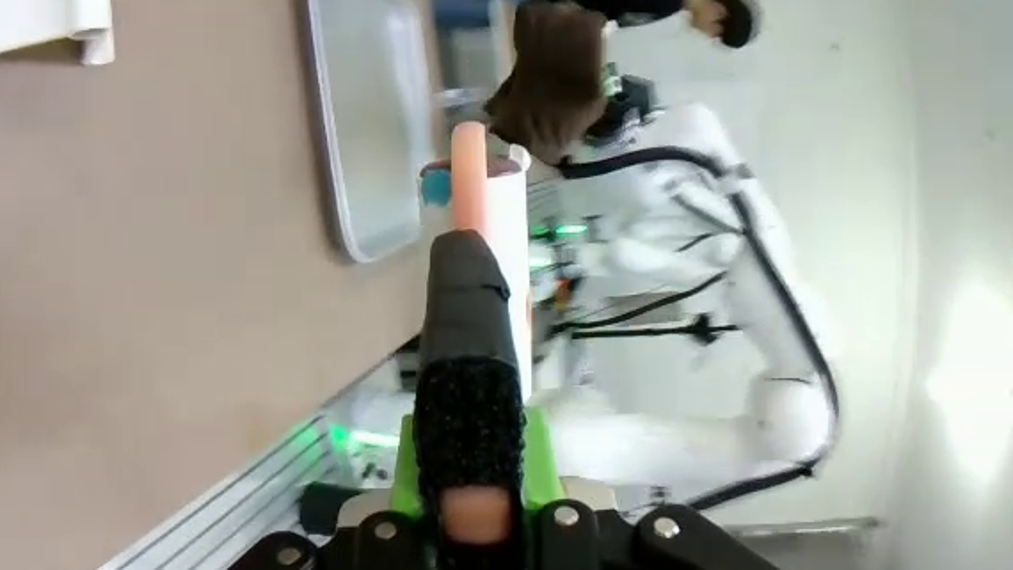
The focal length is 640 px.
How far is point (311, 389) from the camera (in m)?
0.680
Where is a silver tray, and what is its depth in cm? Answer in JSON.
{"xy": [366, 39], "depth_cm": 82.5}
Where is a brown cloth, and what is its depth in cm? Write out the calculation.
Pixel: (548, 98)
Opposite edges: (514, 69), (604, 98)
Apparent size = √((604 - 514)² + (98 - 69)²) = 95 px
True size ≈ 9.4 cm
Depth = focal length × true size / apparent size = 640 × 9.4 / 95 = 63.3 cm
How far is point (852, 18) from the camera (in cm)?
292.2
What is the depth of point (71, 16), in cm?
29.8
